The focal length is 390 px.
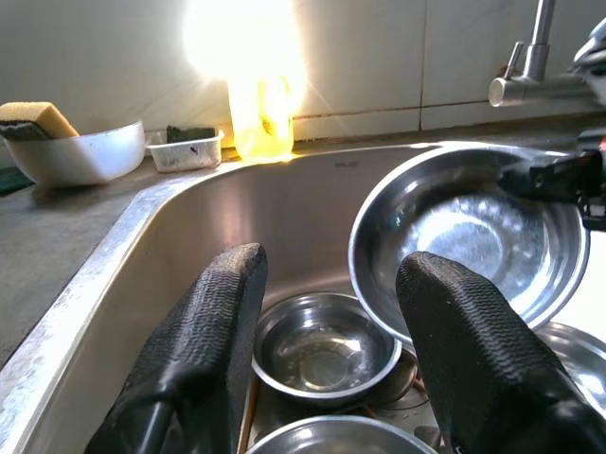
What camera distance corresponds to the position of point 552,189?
23.8cm

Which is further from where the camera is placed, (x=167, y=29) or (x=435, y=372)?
(x=167, y=29)

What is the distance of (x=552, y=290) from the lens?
0.817 ft

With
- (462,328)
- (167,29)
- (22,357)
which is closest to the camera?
(462,328)

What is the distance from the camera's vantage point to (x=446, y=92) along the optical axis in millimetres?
530

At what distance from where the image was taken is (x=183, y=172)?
44.0 centimetres

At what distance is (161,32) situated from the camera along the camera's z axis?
45.7 cm

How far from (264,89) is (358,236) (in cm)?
22.9

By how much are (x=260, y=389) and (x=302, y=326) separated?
95mm

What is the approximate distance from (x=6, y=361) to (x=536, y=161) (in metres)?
0.32

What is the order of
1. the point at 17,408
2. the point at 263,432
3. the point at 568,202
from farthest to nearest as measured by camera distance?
the point at 263,432, the point at 568,202, the point at 17,408

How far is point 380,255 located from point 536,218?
112mm

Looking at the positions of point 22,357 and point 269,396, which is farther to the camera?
point 269,396

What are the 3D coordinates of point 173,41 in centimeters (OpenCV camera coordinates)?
(-16.0, -22.3, 46.2)

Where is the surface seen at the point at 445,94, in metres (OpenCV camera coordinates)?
(0.193, -0.182, 0.532)

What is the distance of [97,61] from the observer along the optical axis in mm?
460

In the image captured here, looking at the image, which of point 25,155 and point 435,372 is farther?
point 25,155

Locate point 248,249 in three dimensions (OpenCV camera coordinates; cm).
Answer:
(-1.4, 0.6, 9.4)

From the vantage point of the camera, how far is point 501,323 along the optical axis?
0.06 meters

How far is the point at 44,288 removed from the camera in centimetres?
23.4

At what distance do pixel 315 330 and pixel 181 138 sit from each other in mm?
286

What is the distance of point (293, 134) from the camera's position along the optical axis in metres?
0.48

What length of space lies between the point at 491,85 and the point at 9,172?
1.887 ft
